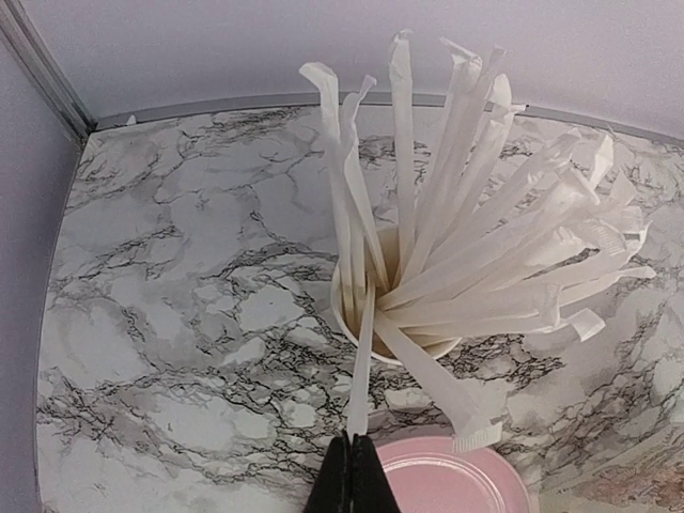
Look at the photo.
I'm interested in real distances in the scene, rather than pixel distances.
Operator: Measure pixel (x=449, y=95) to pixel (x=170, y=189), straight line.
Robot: 31.5 cm
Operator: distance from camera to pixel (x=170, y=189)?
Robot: Estimated at 35.5 cm.
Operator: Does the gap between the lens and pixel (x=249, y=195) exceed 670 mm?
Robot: No.
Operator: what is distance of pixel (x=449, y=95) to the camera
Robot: It's about 15.2 cm away.
